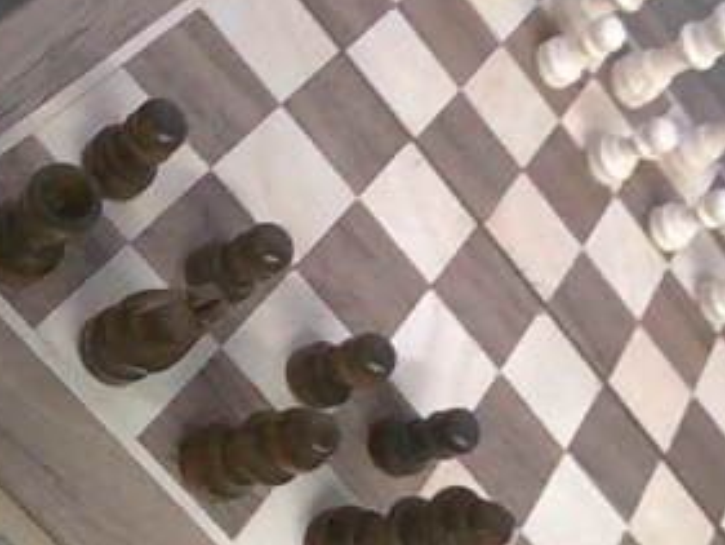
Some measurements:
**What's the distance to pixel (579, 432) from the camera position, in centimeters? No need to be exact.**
About 29 cm

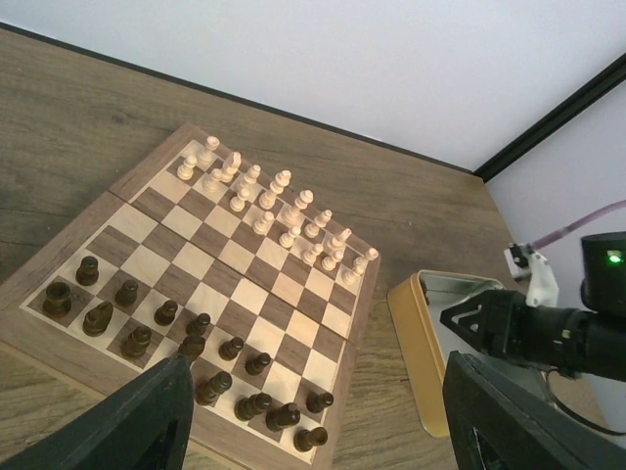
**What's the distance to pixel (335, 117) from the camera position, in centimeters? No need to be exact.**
About 67 cm

